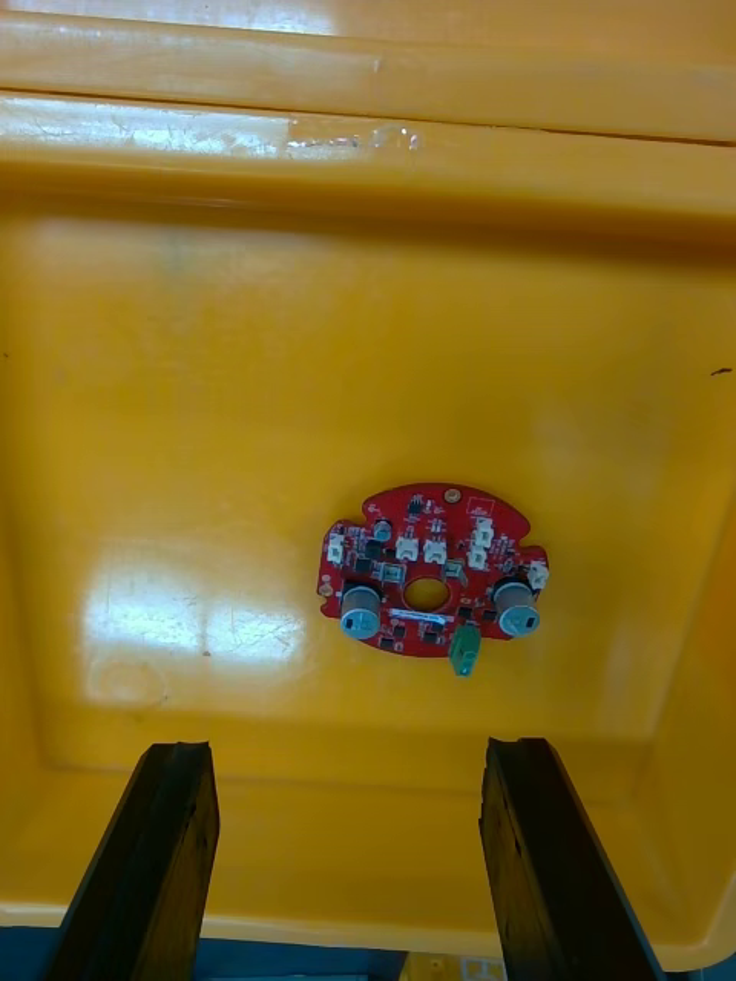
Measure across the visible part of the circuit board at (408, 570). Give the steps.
Physical size ≈ 9.2 cm
Endpoints: (319, 570), (548, 570)
Size in the image = 548 - 319 = 229 px
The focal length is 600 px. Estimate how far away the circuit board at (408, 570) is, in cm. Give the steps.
Depth = focal length · physical size / size in the image = 600 · 9.2 / 229 = 24.1 cm
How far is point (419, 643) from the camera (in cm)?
26.5
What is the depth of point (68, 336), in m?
0.221
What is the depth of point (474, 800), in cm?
30.0
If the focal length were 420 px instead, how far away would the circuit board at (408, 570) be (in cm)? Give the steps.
Depth = focal length · physical size / size in the image = 420 · 9.2 / 229 = 16.9 cm
